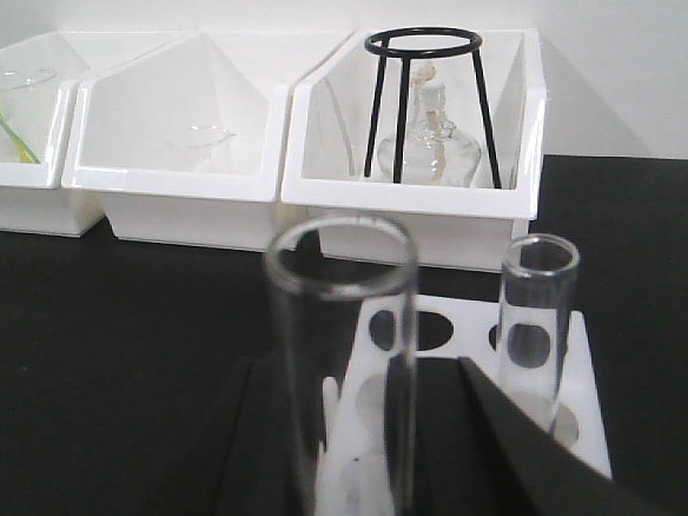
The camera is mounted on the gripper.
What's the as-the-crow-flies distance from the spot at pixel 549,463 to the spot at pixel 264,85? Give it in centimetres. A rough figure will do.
53 cm

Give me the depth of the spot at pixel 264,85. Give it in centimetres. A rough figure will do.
56 cm

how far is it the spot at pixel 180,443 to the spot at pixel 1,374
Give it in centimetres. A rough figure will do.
12 cm

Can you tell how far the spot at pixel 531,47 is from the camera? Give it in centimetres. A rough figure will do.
44 cm

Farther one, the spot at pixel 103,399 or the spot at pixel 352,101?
the spot at pixel 352,101

